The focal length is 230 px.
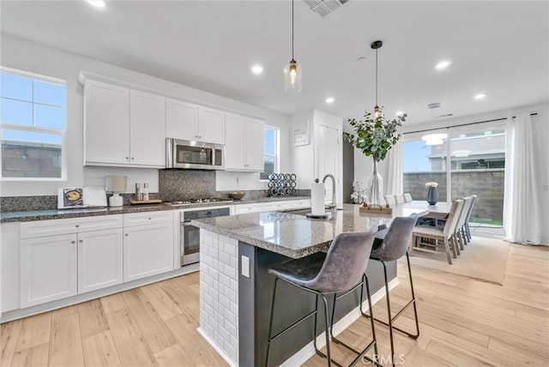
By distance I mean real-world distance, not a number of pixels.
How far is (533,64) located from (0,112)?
6.21 meters

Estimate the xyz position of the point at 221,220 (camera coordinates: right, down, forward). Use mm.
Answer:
(-402, 285, 1780)

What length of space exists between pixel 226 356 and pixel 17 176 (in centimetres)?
282

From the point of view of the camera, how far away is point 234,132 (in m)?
3.95

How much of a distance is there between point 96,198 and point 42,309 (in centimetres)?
114

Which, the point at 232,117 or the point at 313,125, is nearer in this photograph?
the point at 232,117

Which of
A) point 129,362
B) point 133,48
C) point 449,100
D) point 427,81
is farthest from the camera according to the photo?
point 449,100

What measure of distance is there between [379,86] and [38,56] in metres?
4.36

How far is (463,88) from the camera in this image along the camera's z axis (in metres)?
3.72

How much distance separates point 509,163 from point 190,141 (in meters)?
6.14

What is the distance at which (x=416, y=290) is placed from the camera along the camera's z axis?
2.66 metres

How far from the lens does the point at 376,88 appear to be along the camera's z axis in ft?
12.1

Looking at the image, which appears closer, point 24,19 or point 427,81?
point 24,19

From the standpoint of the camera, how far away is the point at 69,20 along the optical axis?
2158 mm

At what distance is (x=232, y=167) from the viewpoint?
3.96 metres

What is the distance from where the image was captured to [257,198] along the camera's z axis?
4512 mm

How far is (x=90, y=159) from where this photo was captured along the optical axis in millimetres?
2629

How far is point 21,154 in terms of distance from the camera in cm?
251

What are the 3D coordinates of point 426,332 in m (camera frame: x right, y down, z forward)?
(1.25, 1.22, 1.92)

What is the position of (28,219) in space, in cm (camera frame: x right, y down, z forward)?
(-216, 31, 205)

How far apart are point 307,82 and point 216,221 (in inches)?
108

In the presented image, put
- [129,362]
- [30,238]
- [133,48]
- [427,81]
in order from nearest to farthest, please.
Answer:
1. [129,362]
2. [30,238]
3. [133,48]
4. [427,81]

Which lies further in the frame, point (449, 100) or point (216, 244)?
point (449, 100)
